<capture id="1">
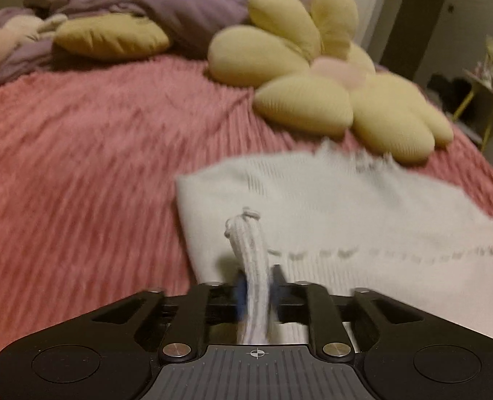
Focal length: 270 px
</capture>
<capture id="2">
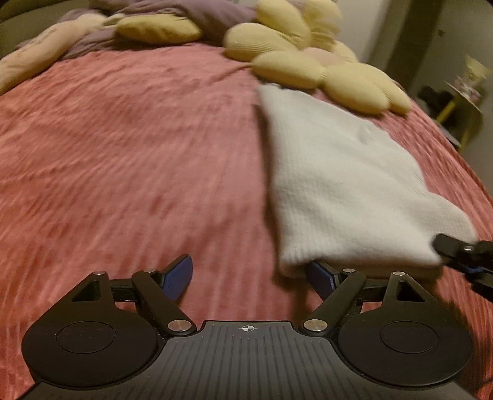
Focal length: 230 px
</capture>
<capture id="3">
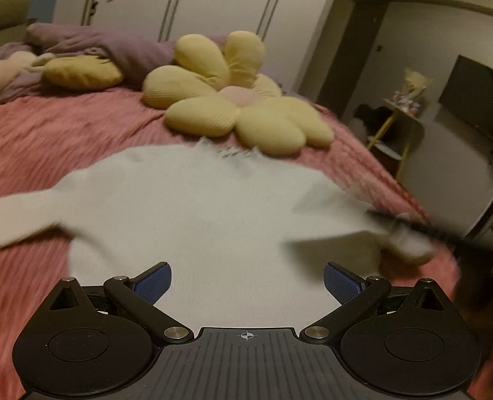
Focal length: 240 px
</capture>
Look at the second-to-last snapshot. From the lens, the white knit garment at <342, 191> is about 16.7 cm away.
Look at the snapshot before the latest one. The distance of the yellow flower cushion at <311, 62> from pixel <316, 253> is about 45.8 cm.
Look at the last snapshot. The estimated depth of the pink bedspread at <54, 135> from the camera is 34.0 cm.
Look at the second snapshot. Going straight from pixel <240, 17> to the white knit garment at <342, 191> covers 65.4 cm.
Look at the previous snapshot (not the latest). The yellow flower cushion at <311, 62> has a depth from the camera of 42.6 cm.
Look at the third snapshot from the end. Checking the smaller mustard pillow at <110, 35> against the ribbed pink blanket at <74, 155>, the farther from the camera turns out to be the smaller mustard pillow.
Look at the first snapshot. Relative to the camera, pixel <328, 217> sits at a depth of 24.7 cm.
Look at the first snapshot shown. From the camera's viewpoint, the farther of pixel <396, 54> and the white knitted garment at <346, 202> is pixel <396, 54>.
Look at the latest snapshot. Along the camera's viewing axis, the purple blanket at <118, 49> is 56.6 cm out.
